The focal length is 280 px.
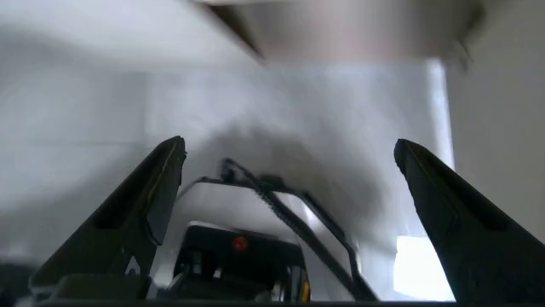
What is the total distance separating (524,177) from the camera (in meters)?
0.304

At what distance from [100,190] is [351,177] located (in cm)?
70.0

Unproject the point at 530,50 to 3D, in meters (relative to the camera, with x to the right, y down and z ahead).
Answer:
(0.255, -0.101, 0.273)

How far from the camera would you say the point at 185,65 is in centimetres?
66.0

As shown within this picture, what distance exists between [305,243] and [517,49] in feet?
1.400

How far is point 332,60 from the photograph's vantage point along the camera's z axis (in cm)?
61.0

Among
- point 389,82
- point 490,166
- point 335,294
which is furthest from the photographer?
point 389,82

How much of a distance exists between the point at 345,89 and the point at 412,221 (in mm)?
376

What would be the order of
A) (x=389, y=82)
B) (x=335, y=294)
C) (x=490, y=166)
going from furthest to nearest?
(x=389, y=82)
(x=335, y=294)
(x=490, y=166)

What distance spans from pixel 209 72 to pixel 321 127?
1.283ft

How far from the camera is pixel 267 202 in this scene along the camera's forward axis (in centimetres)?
54.9

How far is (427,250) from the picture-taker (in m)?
0.679

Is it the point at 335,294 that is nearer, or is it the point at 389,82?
the point at 335,294

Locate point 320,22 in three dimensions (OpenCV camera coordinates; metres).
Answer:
(0.071, -0.191, 0.404)

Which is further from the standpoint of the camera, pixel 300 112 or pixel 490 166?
pixel 300 112

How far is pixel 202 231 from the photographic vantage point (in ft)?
2.008

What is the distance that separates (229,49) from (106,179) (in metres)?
0.549

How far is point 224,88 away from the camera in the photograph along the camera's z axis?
33.41 inches

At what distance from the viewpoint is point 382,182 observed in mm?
713

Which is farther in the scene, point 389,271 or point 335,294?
point 389,271

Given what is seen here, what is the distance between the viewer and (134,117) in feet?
2.814

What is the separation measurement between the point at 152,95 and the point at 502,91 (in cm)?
90.0

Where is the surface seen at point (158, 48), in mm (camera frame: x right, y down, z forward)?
(-221, -205, 540)
